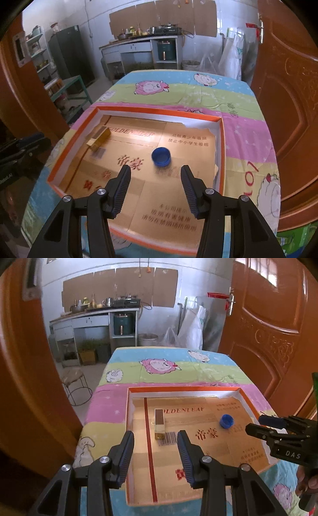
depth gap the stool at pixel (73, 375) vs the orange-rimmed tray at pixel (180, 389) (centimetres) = 71
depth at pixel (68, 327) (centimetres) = 131
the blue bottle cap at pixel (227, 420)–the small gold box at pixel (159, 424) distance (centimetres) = 15
